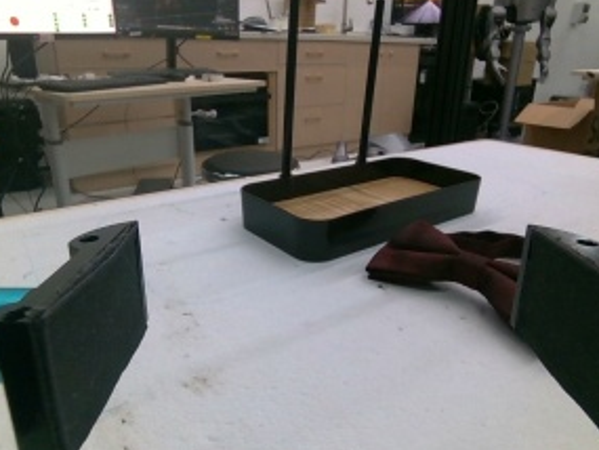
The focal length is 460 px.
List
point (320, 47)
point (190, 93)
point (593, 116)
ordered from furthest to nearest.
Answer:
point (320, 47)
point (593, 116)
point (190, 93)

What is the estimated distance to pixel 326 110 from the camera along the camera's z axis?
322.9 centimetres

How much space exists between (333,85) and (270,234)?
3.033 m

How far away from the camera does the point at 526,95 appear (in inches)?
142.43

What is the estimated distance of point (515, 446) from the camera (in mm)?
169

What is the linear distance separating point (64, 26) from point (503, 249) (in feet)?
5.423

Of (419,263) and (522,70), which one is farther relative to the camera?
(522,70)

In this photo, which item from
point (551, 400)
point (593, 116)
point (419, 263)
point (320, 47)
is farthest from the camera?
point (320, 47)

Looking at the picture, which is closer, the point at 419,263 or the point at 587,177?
the point at 419,263

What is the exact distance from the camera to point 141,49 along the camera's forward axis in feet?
7.713

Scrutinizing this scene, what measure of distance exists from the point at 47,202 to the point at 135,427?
246.4 centimetres

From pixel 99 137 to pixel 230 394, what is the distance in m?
1.801

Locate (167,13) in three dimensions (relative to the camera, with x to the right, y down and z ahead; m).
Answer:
(-0.522, -0.832, 1.773)

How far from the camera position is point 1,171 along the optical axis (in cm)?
237.0

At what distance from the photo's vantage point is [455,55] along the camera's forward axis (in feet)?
6.606

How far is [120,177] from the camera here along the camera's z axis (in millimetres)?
2523

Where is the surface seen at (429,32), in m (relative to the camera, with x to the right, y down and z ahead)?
(1.022, -1.514, 3.614)

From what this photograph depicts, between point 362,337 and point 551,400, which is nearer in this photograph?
point 551,400

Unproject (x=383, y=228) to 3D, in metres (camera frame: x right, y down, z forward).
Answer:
(0.060, 0.002, 0.331)

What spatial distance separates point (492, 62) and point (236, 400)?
12.080ft

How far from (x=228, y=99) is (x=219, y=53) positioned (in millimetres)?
298

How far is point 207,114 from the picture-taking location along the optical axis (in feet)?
8.677

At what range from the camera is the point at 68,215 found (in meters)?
0.377
